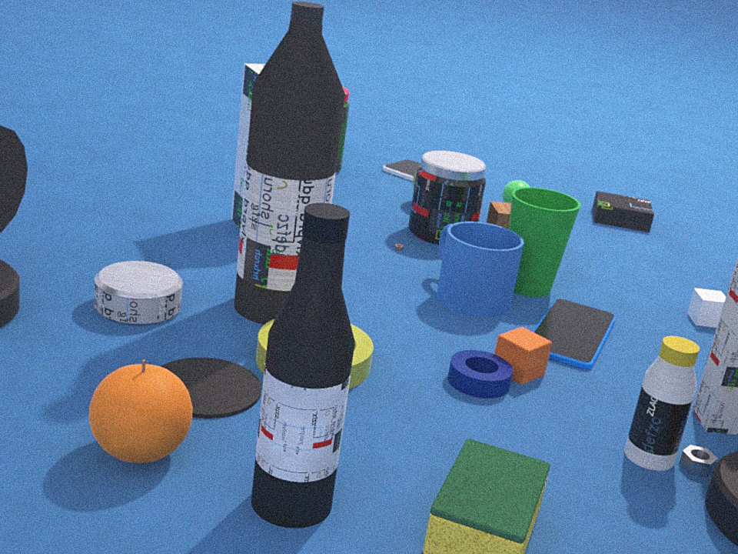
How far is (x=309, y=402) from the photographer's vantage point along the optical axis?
0.67 meters

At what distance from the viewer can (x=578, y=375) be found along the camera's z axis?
3.253 ft

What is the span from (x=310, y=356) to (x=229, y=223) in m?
0.61

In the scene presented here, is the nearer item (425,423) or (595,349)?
(425,423)

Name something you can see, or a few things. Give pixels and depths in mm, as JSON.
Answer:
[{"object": "box", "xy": [623, 211], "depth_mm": 1427}]

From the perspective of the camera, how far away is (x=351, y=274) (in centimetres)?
114.9

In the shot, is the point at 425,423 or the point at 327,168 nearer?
the point at 425,423

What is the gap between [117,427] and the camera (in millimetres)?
723

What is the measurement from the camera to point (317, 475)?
2.295 feet

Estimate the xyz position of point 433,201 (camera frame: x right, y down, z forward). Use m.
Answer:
(0.080, -0.094, 1.250)

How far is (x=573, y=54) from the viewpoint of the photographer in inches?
109.97

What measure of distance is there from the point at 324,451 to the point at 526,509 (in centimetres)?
14.8

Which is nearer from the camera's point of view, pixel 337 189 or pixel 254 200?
pixel 254 200

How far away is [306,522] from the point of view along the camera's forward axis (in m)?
0.71

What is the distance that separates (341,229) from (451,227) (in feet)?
1.56

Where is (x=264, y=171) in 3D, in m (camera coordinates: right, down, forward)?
(-0.099, -0.100, 0.944)

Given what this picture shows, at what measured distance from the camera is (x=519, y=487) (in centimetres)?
72.5

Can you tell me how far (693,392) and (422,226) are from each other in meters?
0.51
